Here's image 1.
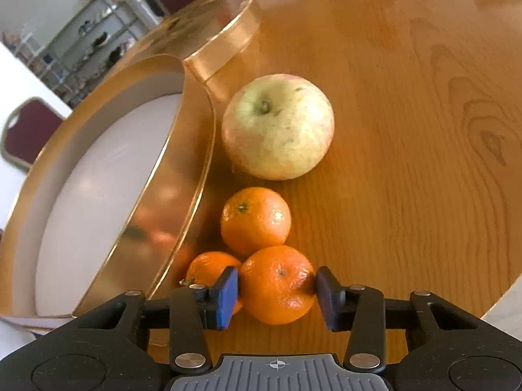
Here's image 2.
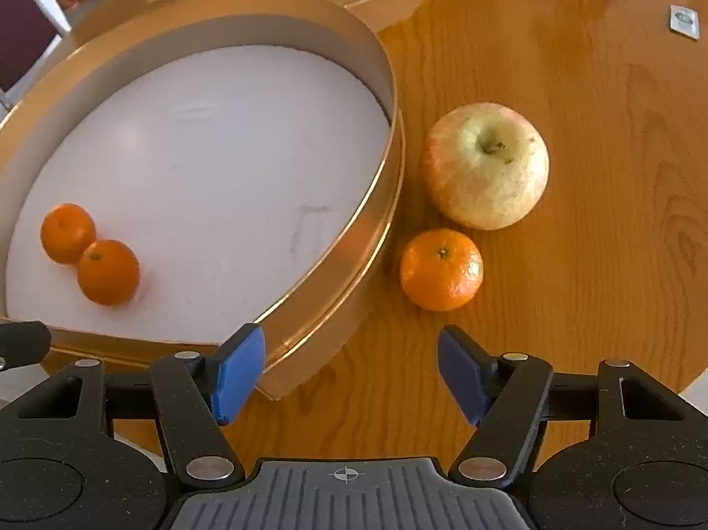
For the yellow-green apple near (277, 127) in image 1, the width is 3 in.
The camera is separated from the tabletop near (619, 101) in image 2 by 13 in.
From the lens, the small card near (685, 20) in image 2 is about 15 in away.
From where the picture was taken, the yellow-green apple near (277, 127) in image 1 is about 7 in away.
